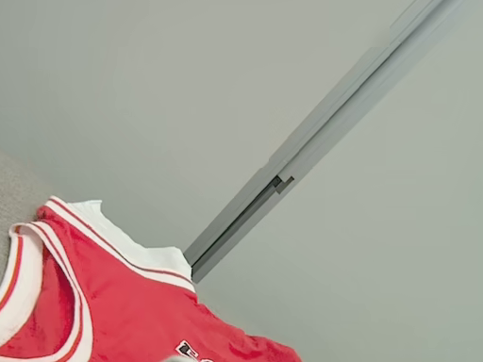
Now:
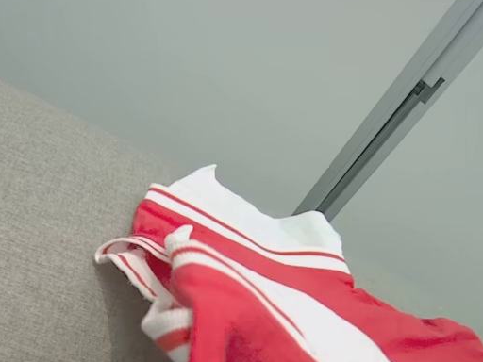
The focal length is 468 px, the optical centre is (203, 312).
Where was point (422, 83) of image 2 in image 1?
[278, 178]
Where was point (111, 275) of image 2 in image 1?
[3, 249]
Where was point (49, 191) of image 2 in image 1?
out of view
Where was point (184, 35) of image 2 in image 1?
[93, 103]
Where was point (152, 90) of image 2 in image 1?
[60, 140]
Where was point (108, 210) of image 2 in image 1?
[5, 209]
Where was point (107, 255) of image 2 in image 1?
[0, 234]
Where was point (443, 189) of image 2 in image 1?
[293, 261]
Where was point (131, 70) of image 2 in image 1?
[44, 121]
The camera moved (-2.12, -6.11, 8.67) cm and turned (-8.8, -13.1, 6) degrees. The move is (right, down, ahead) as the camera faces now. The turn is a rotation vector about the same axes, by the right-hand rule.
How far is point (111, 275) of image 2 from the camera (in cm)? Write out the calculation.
Match in image 1: (3, 249)
Lens distortion: small
Without the rotation = (3, 249) rotated by (8.8, 13.1, -6) degrees = (108, 196)
Parallax in y = 196 - 275 = -79 px
Pixels from centre = 196 - 312 = -116 px
Depth = (focal length * move down - pixels from centre * move ahead) / parallax = (468 * (-6.11) - (-116) * 8.67) / (-79) = (-2859.48 - (-1005.72)) / (-79) = -1853.76 / (-79) = 23.5 cm
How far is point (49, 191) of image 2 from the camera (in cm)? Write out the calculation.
Match in image 1: out of view, so can't triangulate
Depth by eye ~ 26.0 cm
